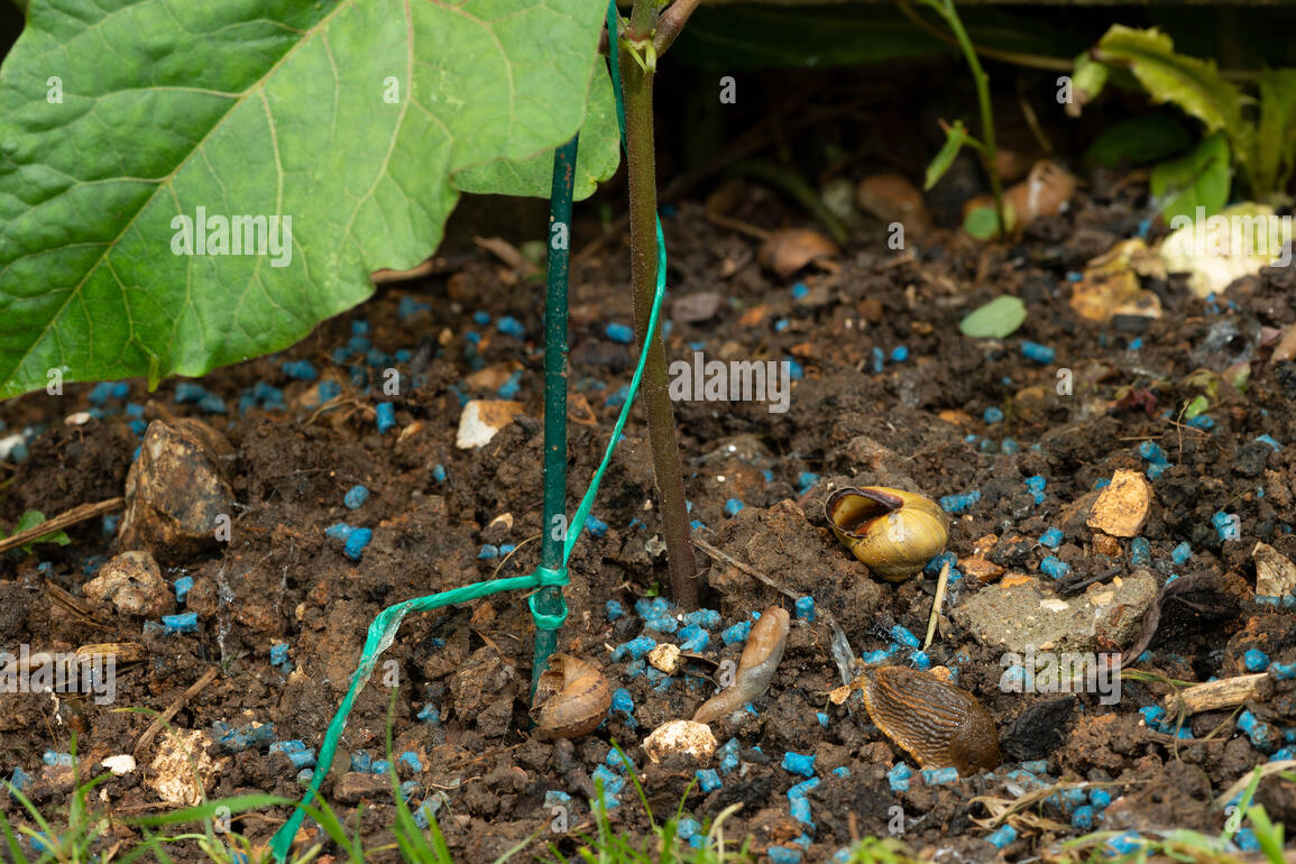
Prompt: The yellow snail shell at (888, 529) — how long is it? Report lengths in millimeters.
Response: 22 mm

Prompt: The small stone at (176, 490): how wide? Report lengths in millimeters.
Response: 21 mm

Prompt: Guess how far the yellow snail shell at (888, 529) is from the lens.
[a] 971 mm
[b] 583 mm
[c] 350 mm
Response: c

